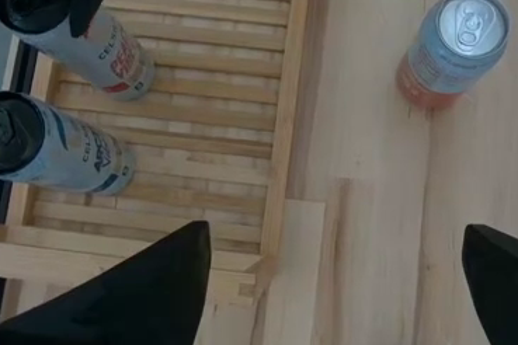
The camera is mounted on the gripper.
Please report the distance between the lens and the Red Bull can at pixel (455, 52).
Answer: About 32.8 cm.
What's the actual width across the Red Bull can at pixel (455, 52)?
Answer: About 5.8 cm.
